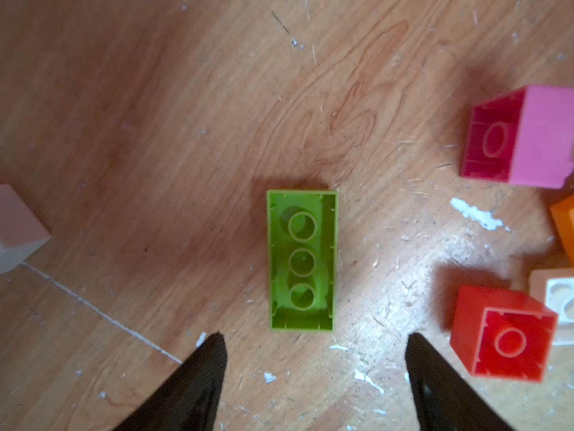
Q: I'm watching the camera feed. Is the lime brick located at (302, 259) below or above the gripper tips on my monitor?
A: Above.
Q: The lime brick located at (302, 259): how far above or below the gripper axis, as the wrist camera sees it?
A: Up by 1.7 cm.
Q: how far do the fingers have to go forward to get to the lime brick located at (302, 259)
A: About 2.9 cm.
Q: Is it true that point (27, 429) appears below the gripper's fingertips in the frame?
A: Yes.
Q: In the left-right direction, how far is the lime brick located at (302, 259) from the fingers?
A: Left by 0.5 cm.
